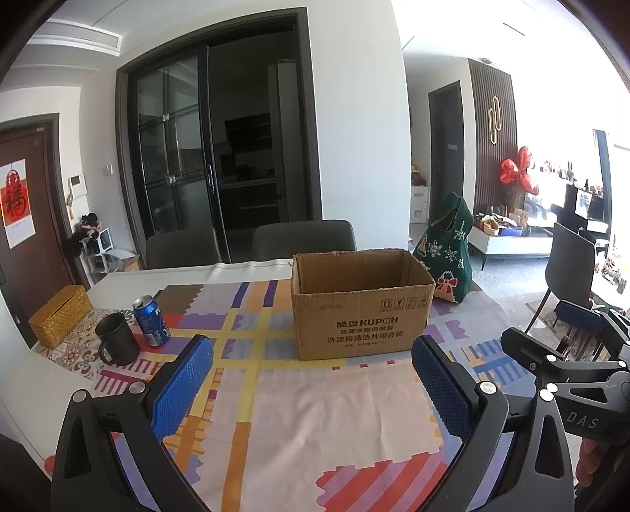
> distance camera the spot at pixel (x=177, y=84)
1178 millimeters
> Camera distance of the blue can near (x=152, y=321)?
425 millimeters
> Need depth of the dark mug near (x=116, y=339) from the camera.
370 millimeters
